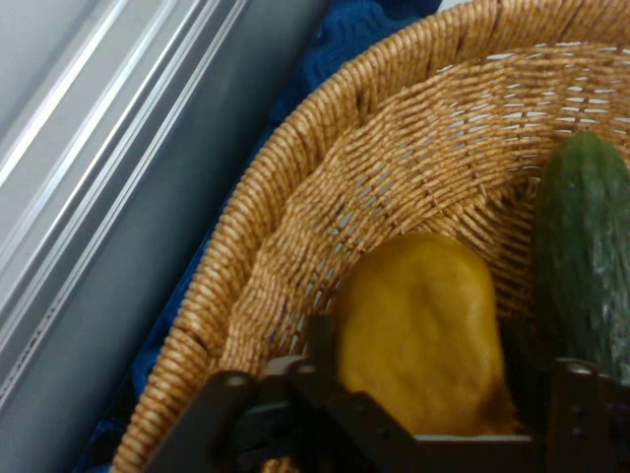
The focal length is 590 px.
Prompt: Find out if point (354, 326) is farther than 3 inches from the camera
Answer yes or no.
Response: yes

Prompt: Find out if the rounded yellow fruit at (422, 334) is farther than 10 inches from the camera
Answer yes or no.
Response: no

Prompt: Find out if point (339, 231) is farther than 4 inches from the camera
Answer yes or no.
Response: yes

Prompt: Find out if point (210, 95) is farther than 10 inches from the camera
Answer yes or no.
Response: yes

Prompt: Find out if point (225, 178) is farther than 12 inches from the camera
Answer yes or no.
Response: yes

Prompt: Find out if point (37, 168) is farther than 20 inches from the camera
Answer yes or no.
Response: no

